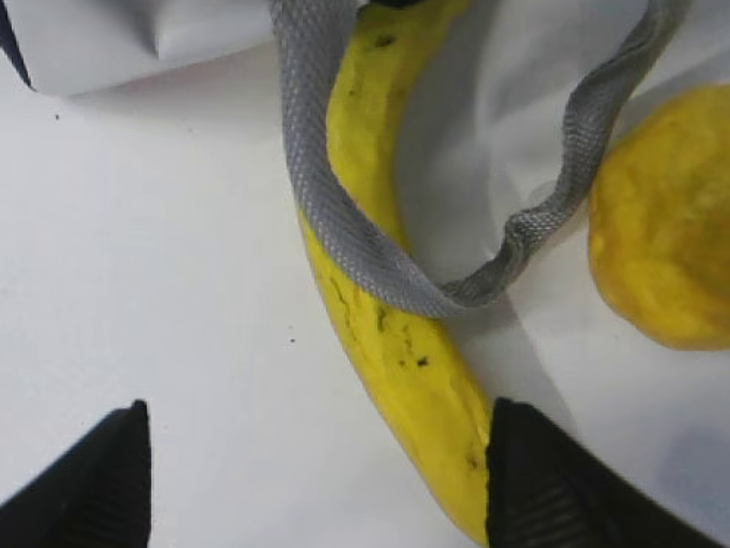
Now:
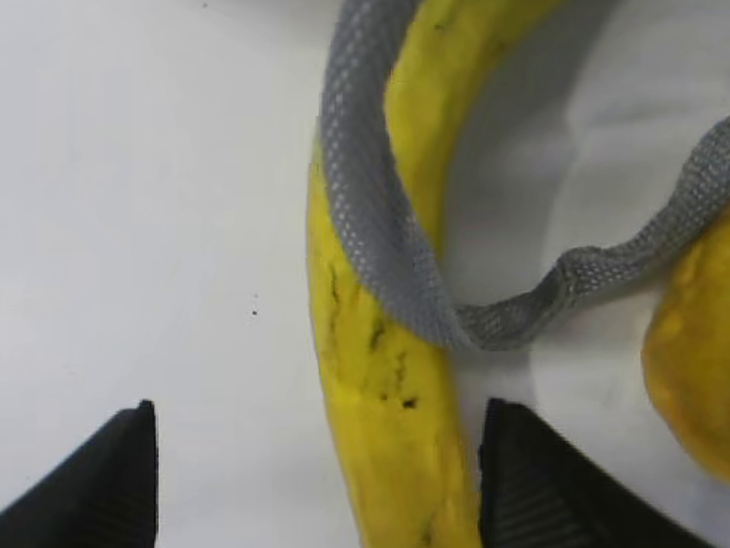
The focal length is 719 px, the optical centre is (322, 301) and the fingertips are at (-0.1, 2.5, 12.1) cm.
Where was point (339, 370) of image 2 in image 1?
[363, 353]
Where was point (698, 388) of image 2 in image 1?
[627, 281]
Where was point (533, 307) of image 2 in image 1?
[498, 267]
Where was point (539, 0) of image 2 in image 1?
[419, 51]
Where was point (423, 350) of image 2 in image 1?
[421, 320]
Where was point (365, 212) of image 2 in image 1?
[345, 240]
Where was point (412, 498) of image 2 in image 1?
[450, 434]
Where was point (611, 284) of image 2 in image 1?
[550, 230]
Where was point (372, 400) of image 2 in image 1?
[394, 367]
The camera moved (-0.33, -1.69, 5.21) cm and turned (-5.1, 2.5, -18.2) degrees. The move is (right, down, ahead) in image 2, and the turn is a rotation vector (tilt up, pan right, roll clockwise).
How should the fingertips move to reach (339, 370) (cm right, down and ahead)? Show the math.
Match in image 1: (363, 353)
Lens distortion: small
Without the rotation = (363, 353) rotated by (5.1, -2.5, 18.2) degrees = (324, 295)
Parallax in y = 295 - 370 = -75 px
Pixels from centre = 295 - 301 = -6 px
Depth = (focal length * move down - pixels from centre * move ahead) / parallax = (719 * (-1.69) - (-6) * 5.21) / (-75) = (-1215.11 - (-31.26)) / (-75) = -1183.85 / (-75) = 15.8 cm
Right of the camera = (x - centre x) * depth / focal length = (339 - 322) * 15.8 / 719 = 0.4 cm
Down from the camera = (y - centre y) * depth / focal length = (370 - 301) * 15.8 / 719 = 1.5 cm
From the fingertips = (right, down, depth) - fingertips = (0.4, 1.5, 15.8) - (-0.1, 2.5, 12.1) = (0.5, -1.0, 3.7) cm
Would the fingertips close on that exact spot? no
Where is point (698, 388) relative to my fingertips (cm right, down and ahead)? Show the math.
Match in image 1: (627, 281)
Lens distortion: small
Without the rotation = (627, 281) rotated by (5.1, -2.5, 18.2) degrees = (592, 309)
Parallax in x = 592 - 698 = -106 px
Pixels from centre = 592 - 322 = 270 px
Depth = (focal length * move right - pixels from centre * move ahead) / parallax = (719 * (-0.33) - 270 * 5.21) / (-106) = (-237.27 - 1406.7) / (-106) = -1643.97 / (-106) = 15.5 cm
Right of the camera = (x - centre x) * depth / focal length = (698 - 322) * 15.5 / 719 = 8.1 cm
Down from the camera = (y - centre y) * depth / focal length = (388 - 301) * 15.5 / 719 = 1.9 cm
From the fingertips = (right, down, depth) - fingertips = (8.1, 1.9, 15.5) - (-0.1, 2.5, 12.1) = (8.2, -0.6, 3.4) cm
Would the fingertips close on that exact spot? no
